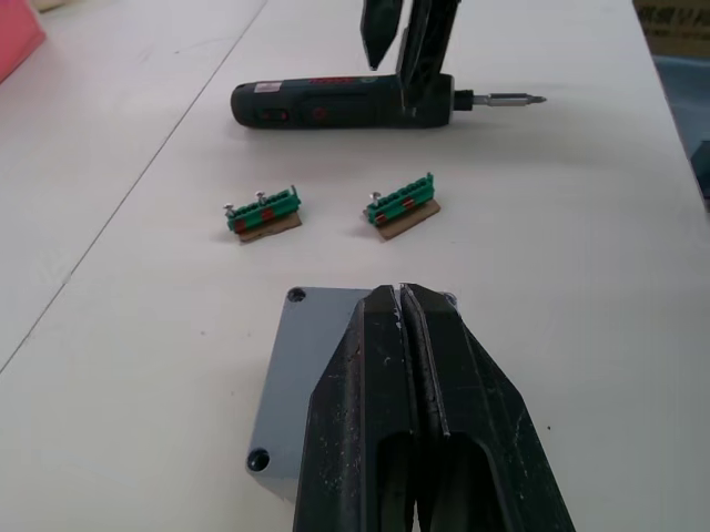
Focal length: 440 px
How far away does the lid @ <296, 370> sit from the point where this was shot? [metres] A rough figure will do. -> 0.16
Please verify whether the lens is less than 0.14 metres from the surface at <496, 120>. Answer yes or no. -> No
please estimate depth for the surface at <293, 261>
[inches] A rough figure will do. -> 10
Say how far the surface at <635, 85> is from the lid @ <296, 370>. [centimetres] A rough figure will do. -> 35
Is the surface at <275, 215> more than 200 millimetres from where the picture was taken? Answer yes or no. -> Yes
